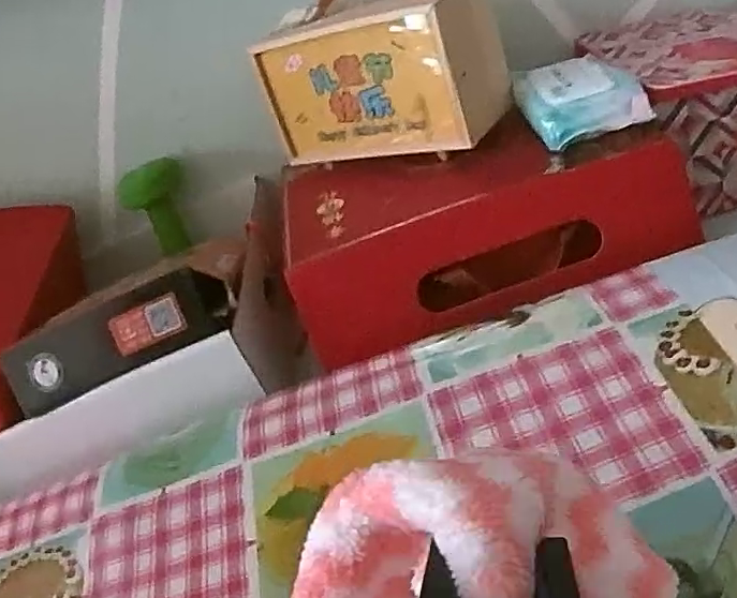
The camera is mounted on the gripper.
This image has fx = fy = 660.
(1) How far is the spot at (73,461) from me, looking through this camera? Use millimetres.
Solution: 504 millimetres from the camera.
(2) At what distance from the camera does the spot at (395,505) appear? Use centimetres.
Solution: That's 13 centimetres.
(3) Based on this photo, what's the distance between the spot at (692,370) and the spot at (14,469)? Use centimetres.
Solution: Approximately 53 centimetres.
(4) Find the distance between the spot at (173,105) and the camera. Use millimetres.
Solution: It's 689 millimetres away.
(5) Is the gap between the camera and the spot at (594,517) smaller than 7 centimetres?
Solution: no
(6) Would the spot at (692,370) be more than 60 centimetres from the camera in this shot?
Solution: no
